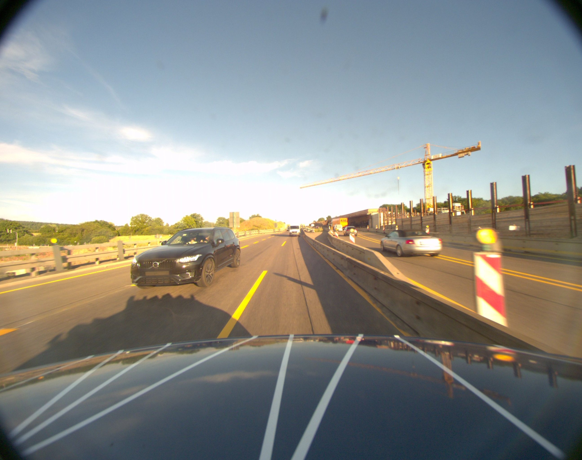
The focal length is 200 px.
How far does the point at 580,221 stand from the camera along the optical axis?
1593cm

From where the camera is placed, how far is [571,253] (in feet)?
28.0

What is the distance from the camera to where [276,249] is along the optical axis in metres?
17.0

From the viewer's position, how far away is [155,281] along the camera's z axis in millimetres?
5173

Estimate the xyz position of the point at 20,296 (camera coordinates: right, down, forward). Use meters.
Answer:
(-8.11, 1.90, 6.09)

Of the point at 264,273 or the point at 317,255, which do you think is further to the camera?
the point at 317,255

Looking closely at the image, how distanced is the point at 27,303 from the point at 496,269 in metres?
14.5

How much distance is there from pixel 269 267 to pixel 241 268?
4.23 feet

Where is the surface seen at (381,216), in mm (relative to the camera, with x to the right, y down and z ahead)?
(23579, -4174, 53767)

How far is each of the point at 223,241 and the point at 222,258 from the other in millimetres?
746

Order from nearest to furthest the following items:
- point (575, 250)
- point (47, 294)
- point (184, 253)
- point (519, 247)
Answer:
point (184, 253) < point (47, 294) < point (575, 250) < point (519, 247)

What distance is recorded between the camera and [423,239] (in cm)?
873

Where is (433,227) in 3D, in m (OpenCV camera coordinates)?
(22.40, -0.81, 32.32)

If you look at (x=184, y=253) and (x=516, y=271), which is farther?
(x=516, y=271)

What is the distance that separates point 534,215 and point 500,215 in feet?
10.3

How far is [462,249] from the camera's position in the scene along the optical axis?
7796mm

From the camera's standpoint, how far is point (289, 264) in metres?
9.65

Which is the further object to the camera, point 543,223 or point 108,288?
point 543,223

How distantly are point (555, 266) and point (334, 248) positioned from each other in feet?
35.6

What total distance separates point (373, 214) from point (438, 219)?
27101 mm

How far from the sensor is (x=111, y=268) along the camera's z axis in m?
10.5

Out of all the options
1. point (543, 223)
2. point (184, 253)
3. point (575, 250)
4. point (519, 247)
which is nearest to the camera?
point (184, 253)

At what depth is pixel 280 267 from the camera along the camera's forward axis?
9.09 meters
